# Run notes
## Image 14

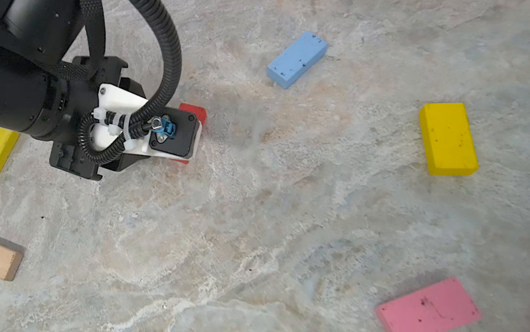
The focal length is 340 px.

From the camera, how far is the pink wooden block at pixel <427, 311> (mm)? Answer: 304 mm.
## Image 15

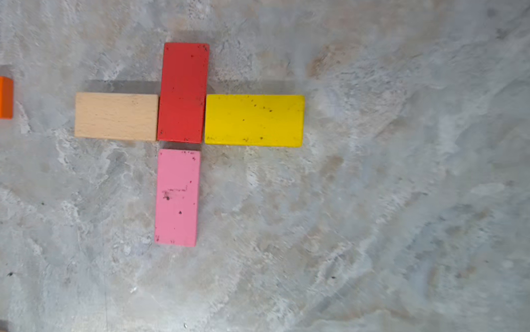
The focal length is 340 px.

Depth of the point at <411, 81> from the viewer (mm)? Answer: 249 mm.
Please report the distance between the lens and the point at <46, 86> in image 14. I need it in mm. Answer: 204 mm.
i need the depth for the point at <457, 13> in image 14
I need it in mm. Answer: 435 mm.
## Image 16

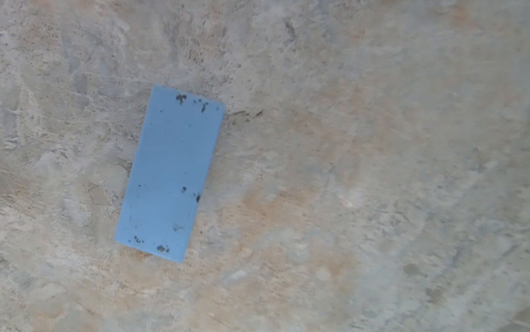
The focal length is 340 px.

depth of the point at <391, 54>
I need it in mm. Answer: 160 mm.
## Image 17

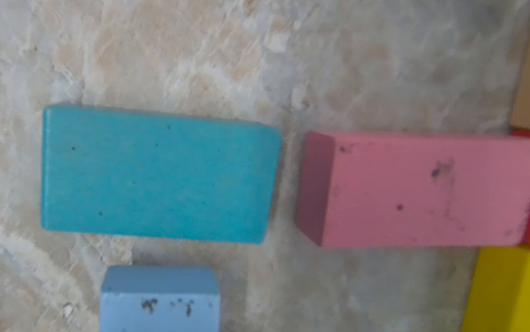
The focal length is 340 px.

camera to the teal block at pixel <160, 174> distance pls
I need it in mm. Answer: 82 mm.
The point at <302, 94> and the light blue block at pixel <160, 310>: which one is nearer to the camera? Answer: The light blue block at pixel <160, 310>.
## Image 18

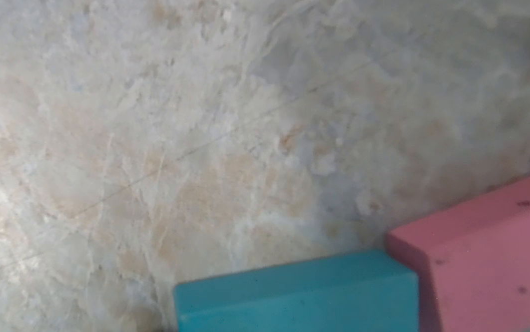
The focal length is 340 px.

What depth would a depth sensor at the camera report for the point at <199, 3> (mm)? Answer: 82 mm.
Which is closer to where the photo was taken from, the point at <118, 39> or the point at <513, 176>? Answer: The point at <118, 39>.
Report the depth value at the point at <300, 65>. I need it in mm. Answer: 94 mm.
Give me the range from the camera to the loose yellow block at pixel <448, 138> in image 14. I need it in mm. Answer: 360 mm.
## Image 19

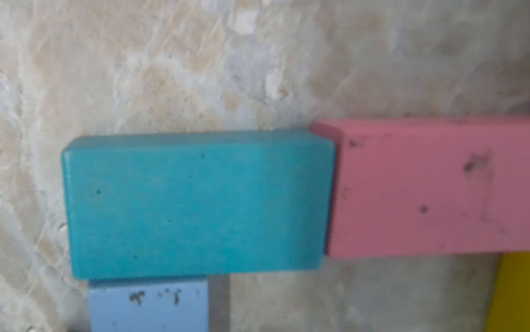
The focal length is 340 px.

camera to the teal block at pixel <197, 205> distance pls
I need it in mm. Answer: 75 mm.
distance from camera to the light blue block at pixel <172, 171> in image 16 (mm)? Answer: 129 mm.
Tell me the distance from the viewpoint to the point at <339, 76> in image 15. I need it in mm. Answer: 244 mm.
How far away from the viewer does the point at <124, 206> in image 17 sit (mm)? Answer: 80 mm.
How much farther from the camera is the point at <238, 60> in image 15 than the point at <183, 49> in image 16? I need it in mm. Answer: 93 mm.
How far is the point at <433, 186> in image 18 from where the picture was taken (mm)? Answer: 113 mm.
